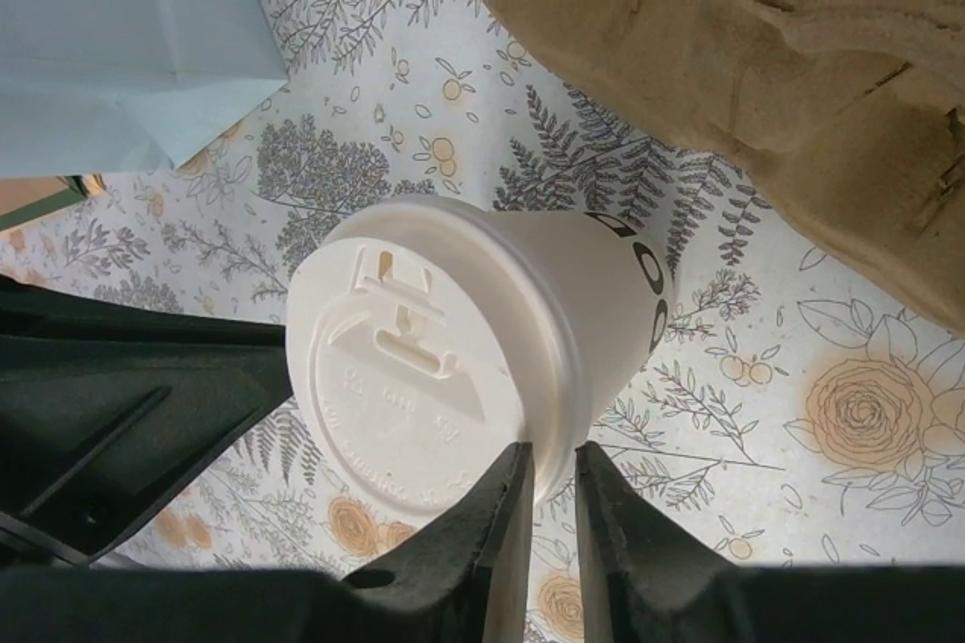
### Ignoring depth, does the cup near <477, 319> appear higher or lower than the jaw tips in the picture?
In the picture, the cup near <477, 319> appears higher than the jaw tips.

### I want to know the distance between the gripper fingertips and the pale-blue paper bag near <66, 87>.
The pale-blue paper bag near <66, 87> lies roughly 240 mm from the fingertips.

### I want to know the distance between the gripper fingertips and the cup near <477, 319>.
The cup near <477, 319> lies roughly 35 mm from the fingertips.

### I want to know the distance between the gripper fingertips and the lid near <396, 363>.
The lid near <396, 363> lies roughly 46 mm from the fingertips.

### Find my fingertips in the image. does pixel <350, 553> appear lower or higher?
Pixel <350, 553> is lower in the image.

